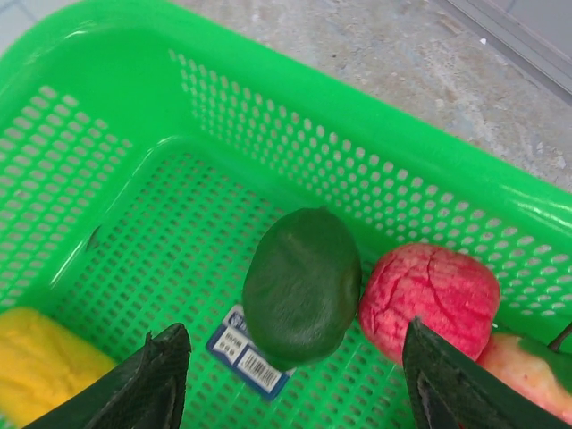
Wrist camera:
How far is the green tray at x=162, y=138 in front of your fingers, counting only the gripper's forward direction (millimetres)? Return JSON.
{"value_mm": 188}
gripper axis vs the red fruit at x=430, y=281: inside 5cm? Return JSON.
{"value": false}
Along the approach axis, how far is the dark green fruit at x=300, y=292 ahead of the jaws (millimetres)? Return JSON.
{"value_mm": 67}
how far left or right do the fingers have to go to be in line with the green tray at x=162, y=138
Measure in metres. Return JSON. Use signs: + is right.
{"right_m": -0.099}
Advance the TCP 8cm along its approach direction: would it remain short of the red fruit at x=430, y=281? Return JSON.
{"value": false}
